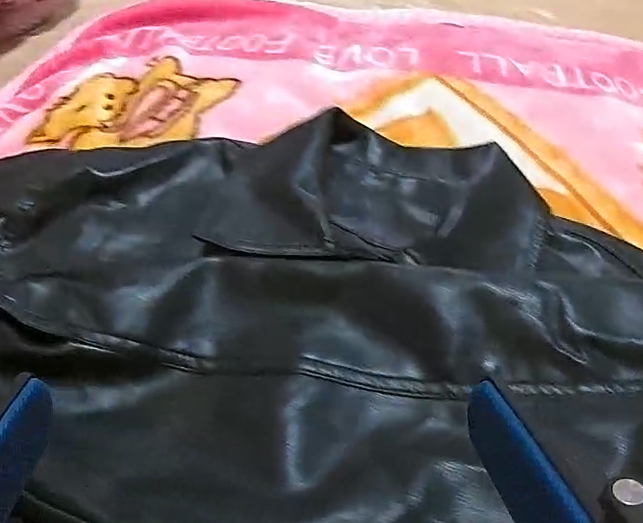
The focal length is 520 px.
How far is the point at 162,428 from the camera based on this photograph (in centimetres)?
20.1

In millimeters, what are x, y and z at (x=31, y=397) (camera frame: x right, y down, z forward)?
(-62, 30, 96)

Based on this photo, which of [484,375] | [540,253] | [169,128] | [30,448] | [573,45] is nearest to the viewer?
[30,448]

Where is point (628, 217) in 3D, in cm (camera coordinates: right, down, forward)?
(22.0, -2.8, 32.1)

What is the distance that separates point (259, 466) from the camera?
18.8 cm

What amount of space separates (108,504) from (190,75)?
0.438 m

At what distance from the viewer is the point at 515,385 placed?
0.671ft

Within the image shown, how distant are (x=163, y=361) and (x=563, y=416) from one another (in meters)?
0.174

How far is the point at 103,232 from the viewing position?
30.0 centimetres

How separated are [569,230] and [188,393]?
0.783ft

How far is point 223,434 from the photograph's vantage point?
0.199 metres

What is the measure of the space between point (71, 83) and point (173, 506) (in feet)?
1.644

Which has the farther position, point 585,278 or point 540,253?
point 540,253

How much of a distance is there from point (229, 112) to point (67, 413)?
31.0cm

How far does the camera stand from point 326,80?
481 millimetres

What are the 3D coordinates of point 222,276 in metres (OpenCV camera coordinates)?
(-0.047, 0.007, 0.245)

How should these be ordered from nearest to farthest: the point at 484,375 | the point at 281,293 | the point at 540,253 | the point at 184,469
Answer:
the point at 184,469, the point at 484,375, the point at 281,293, the point at 540,253

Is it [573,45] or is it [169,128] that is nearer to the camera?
[169,128]

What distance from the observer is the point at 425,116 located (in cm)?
42.3

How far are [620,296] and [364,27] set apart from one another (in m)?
0.481

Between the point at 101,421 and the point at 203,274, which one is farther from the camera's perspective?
the point at 203,274

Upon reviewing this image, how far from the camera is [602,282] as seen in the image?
223 millimetres

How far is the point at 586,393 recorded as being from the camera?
0.194 metres
